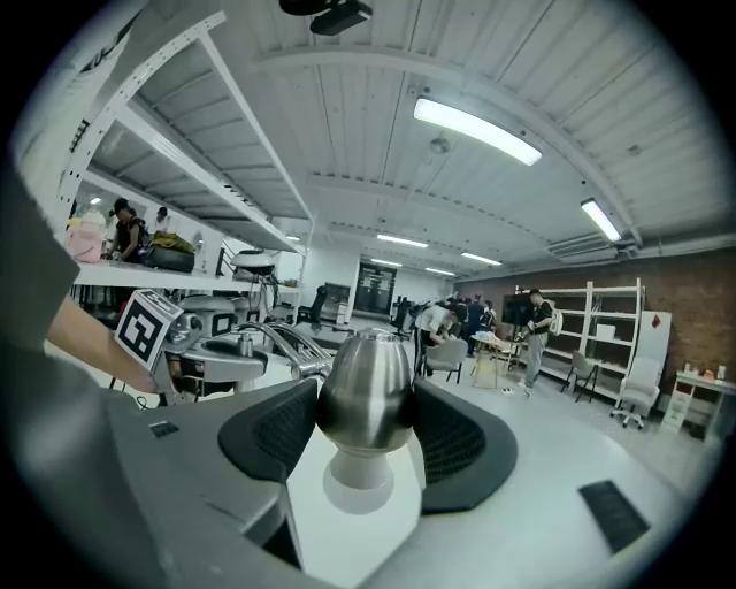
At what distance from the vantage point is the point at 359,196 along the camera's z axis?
295.5 cm

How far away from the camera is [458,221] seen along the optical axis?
312.6 cm

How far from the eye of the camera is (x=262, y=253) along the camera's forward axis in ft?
3.893

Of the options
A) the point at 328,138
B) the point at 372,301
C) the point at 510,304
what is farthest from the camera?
the point at 372,301

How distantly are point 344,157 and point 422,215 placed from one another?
192.1 cm

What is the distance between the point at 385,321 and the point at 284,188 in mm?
4463

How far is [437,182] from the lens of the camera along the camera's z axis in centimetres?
219.3

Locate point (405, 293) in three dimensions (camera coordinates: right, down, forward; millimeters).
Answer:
(1128, 39, 5152)

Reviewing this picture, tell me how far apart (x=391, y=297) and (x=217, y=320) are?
4.491 meters

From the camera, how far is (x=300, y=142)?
1.746 m

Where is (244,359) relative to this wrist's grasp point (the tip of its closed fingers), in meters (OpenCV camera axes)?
(-0.144, 0.029, 0.072)

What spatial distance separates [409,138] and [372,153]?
1.790 ft

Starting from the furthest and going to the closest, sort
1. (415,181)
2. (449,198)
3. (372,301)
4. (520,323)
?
1. (372,301)
2. (520,323)
3. (449,198)
4. (415,181)

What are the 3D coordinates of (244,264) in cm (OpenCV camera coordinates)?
(-84.7, -19.7, 103.6)

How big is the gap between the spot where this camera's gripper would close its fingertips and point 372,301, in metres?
4.957

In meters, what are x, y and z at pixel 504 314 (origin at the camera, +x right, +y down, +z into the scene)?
(3.463, 0.559, 3.729)

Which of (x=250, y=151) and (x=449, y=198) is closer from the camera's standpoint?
(x=250, y=151)

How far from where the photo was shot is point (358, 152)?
74.45 inches

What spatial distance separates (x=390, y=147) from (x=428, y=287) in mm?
4112

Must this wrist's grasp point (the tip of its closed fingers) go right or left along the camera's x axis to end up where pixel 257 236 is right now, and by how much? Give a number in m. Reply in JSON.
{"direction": "left", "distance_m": 0.940}

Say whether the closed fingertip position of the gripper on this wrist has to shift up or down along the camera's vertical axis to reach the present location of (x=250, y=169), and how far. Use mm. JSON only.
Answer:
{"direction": "up", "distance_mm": 964}

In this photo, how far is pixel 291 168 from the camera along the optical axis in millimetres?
2036

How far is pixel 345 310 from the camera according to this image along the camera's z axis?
196.46 inches

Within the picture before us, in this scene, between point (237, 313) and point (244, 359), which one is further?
point (237, 313)

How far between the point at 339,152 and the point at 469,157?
1.638m

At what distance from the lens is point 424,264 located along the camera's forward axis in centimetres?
479.2

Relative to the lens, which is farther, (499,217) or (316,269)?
(316,269)
